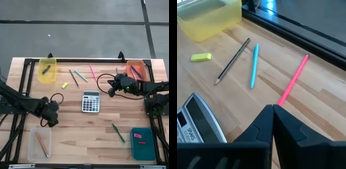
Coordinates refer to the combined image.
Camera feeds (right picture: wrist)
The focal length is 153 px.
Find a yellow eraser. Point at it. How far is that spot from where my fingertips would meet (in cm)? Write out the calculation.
Where the fingertips would meet: at (273, 110), depth ~ 10.9 cm
Yellow eraser: at (201, 58), depth ~ 37.8 cm
Ahead = object depth - fingertip depth = 37.8 - 10.9 = 26.9 cm
Right of the fingertips ~ -15.5 cm
Down from the fingertips ~ -8.5 cm
Distance = sqrt(ahead**2 + right**2 + down**2) = sqrt(26.9**2 + (-15.5)**2 + (-8.5)**2) = 32.2 cm
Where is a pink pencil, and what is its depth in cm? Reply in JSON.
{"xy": [293, 79], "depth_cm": 30.9}
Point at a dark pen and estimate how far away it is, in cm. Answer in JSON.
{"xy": [232, 61], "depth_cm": 36.4}
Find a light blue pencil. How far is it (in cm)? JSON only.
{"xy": [254, 66], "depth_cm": 34.3}
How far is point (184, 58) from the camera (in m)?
0.395
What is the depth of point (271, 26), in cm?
43.7
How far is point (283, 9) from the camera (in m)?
2.476
